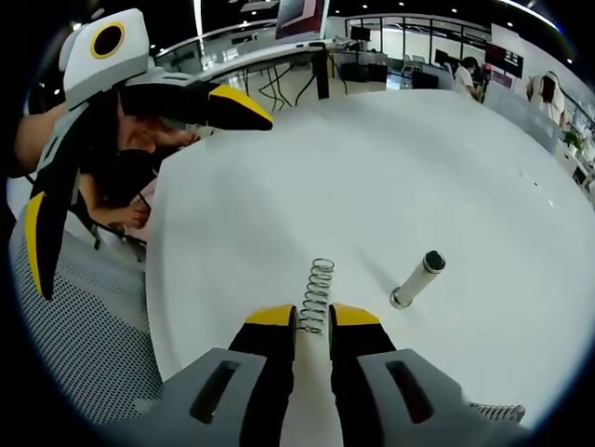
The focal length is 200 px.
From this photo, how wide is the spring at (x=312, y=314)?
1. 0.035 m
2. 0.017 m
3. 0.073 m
2. 0.017 m
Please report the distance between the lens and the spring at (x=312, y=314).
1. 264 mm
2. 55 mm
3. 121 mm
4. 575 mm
3. 121 mm
